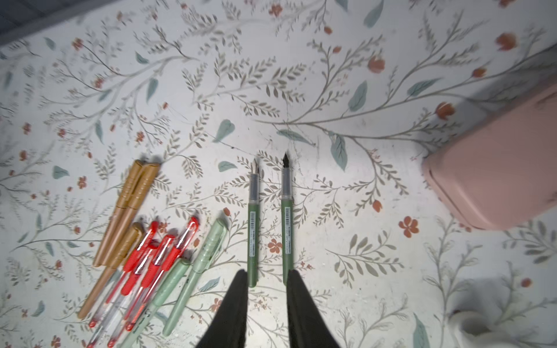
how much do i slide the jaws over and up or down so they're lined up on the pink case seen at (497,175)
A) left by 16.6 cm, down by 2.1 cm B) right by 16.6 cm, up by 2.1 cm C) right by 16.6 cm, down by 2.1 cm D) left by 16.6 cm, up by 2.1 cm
B)
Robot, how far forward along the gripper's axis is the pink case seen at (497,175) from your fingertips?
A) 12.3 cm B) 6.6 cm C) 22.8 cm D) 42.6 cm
B)
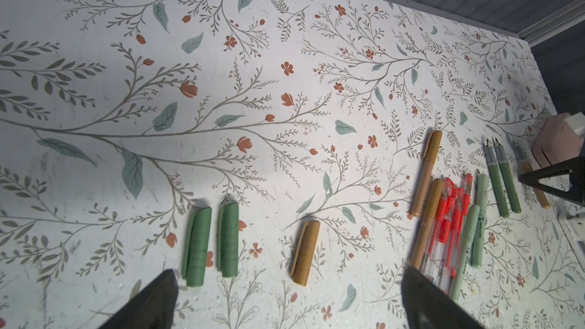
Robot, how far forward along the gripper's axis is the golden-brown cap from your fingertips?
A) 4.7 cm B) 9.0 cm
B)
